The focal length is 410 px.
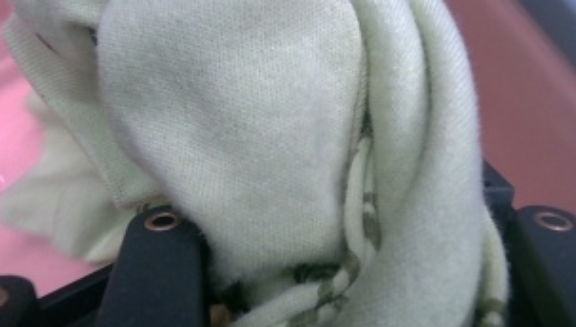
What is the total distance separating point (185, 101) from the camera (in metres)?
0.07

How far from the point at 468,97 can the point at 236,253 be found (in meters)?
0.05

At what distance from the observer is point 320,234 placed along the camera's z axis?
0.243 ft

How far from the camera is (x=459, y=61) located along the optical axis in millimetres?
71

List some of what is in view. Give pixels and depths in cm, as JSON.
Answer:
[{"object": "cloth", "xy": [284, 132], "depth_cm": 7.2}]

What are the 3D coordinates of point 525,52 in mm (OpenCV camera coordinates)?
(121, -57, 205)

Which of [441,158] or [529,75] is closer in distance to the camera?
[441,158]

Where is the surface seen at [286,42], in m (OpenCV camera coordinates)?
(0.000, -0.021, 0.071)

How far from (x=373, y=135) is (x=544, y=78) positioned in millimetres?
174

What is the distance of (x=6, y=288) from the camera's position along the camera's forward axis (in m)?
0.06

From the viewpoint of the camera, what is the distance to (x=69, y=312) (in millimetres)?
71

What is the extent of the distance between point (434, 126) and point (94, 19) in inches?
2.71

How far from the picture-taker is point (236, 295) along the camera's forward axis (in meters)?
0.08

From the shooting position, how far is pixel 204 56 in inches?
2.75

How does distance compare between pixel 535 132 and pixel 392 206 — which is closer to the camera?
pixel 392 206

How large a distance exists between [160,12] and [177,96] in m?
0.01

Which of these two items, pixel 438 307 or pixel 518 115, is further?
pixel 518 115

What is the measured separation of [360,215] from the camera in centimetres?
7.3
